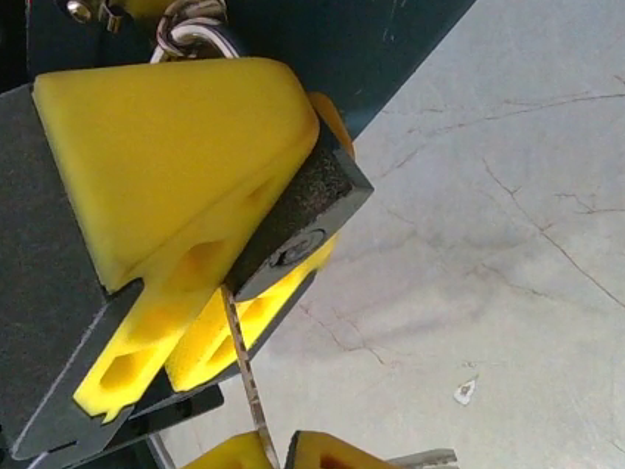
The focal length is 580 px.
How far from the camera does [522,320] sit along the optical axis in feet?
0.533

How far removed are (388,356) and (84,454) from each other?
12.1 cm

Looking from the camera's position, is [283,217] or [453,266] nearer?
[283,217]

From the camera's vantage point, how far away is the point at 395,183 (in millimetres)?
210

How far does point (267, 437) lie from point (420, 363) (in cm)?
11.6

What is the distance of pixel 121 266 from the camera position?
0.244ft

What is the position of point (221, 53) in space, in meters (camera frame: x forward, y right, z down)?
(0.103, -0.016, -0.032)

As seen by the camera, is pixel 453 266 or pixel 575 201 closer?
pixel 575 201

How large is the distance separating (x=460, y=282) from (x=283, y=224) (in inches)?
4.11

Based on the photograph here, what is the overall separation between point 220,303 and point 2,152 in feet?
0.145

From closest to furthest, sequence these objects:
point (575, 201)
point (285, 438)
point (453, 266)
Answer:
1. point (575, 201)
2. point (453, 266)
3. point (285, 438)

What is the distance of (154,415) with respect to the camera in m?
0.133

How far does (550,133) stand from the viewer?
0.526 ft

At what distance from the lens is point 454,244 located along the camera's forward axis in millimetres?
185

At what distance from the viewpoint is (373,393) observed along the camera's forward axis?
0.210 metres

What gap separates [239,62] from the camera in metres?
0.087

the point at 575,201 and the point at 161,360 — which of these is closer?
the point at 161,360

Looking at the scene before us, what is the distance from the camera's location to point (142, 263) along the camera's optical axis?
0.247 ft

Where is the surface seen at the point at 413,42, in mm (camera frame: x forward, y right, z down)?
(98, 17, -32)

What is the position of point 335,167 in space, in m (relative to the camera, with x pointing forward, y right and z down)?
(0.088, 0.003, -0.010)

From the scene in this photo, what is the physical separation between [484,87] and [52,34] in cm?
12.4

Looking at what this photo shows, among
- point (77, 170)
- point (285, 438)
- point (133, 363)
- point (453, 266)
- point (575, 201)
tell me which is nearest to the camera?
point (77, 170)

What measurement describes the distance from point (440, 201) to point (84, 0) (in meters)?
0.124
